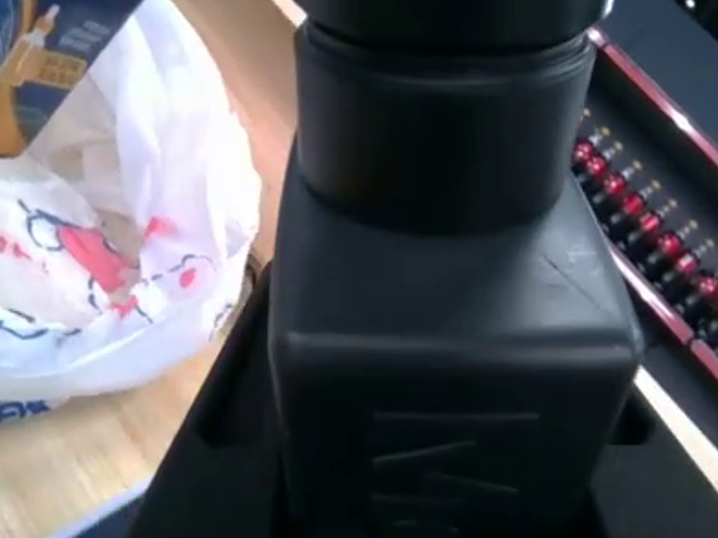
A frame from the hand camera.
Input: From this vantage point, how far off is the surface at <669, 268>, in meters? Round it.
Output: 1.62 meters.
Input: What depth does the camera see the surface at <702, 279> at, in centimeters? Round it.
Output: 160 centimeters.
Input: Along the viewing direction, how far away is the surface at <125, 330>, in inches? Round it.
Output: 8 inches.
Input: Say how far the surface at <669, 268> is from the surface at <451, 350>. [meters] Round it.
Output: 1.77 meters.
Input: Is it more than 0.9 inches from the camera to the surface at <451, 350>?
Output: Yes.
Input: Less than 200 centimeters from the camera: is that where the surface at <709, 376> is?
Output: Yes.
